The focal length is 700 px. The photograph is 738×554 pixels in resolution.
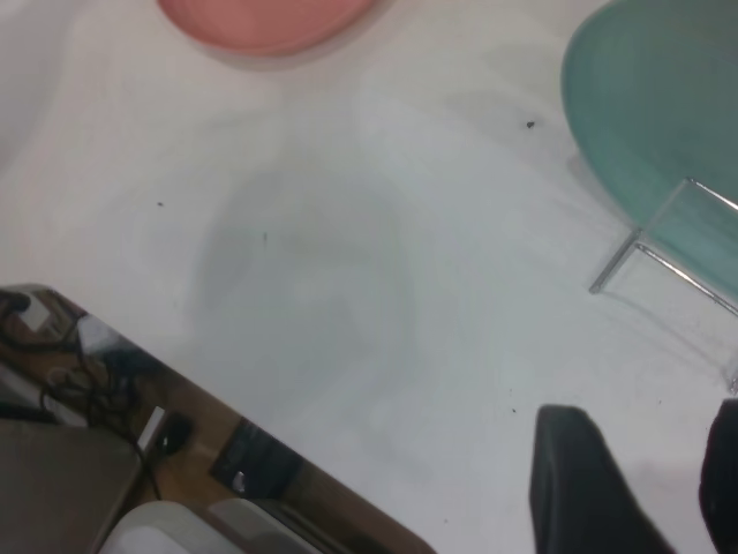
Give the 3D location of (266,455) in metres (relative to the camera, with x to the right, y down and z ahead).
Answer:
(-0.180, 0.324, 1.320)

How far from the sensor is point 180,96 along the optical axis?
0.50m

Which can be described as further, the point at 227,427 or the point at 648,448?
the point at 227,427

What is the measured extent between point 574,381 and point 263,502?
0.79m

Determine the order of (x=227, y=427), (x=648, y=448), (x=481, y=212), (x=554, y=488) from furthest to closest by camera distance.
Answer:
(x=227, y=427) → (x=481, y=212) → (x=648, y=448) → (x=554, y=488)

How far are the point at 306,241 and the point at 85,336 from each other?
43.58 inches

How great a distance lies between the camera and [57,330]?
1.52 metres

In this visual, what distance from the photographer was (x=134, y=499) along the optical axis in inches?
54.46

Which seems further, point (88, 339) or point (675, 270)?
point (88, 339)

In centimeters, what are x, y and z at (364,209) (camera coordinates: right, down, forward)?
(0.1, -4.6, 44.1)

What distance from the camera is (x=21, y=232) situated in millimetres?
507

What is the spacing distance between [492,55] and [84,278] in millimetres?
308

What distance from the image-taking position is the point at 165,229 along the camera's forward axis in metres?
0.48

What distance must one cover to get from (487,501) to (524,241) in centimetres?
14.7

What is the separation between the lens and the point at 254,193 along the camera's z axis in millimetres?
465

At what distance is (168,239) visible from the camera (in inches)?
18.65

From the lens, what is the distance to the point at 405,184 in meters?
0.44

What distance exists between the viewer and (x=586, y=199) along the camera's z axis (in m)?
0.40

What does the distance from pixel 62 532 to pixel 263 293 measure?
3.098 feet

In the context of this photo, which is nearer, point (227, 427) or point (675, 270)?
point (675, 270)

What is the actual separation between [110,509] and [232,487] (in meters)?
0.22

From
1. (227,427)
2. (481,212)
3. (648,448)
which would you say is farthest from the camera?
(227,427)

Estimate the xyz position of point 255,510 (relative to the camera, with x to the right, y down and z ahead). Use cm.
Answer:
(-14.6, 30.9, 95.6)
